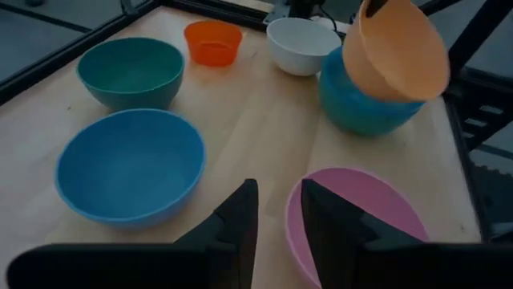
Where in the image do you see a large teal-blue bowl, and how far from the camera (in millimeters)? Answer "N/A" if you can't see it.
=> x=357, y=108, 392 millimeters
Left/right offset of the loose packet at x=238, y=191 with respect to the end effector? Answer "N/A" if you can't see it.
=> N/A
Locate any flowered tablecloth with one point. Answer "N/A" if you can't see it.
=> N/A
